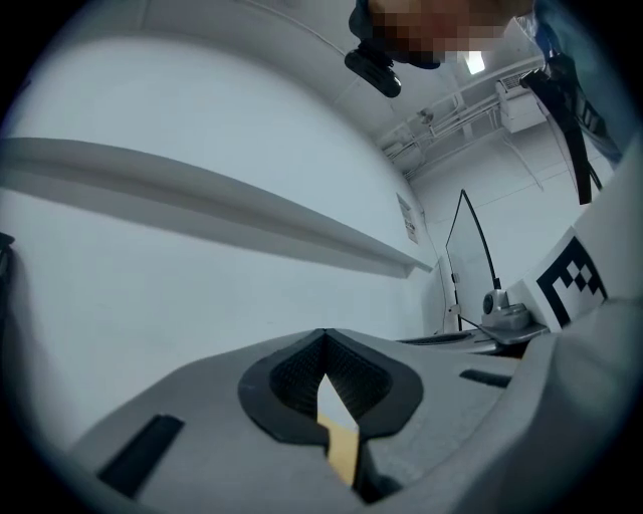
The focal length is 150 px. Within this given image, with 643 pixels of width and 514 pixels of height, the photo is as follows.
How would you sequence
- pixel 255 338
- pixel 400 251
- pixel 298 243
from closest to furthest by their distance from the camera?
pixel 255 338, pixel 298 243, pixel 400 251

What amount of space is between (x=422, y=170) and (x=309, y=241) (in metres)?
2.521

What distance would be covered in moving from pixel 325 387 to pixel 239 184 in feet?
2.997

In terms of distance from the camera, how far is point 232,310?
1.516 feet

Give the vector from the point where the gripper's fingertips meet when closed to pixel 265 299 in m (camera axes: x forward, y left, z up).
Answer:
(0.439, 0.224, -0.115)

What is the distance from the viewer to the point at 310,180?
2.122ft

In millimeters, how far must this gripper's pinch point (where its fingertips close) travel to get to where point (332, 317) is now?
671

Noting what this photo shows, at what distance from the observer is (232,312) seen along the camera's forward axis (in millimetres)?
460

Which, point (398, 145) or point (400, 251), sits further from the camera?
point (398, 145)

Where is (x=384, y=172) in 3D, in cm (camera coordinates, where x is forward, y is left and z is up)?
(146.9, -67.9, 91.7)

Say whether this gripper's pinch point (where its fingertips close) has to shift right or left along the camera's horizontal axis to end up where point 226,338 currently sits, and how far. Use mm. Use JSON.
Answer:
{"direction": "left", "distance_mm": 326}

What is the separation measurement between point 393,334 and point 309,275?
87.8 cm

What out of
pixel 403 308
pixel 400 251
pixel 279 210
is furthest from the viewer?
pixel 403 308

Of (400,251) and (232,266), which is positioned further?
(400,251)

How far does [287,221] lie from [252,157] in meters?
0.307

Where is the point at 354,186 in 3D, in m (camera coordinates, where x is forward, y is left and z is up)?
(0.896, -0.201, 0.440)

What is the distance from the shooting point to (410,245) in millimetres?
1309

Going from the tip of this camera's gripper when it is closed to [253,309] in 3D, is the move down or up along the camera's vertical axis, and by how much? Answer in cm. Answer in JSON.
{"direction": "down", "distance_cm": 14.4}

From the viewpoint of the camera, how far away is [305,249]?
29.08 inches

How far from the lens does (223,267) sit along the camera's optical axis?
0.481 meters

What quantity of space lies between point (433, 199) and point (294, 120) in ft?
7.357

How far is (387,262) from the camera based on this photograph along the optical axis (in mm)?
1263

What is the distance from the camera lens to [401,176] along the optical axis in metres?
2.051

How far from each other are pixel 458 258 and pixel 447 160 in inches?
68.58

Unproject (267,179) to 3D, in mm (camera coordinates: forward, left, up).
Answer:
(497, 196, 278)

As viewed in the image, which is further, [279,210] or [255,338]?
[279,210]

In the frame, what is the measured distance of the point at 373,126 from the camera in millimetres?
1556
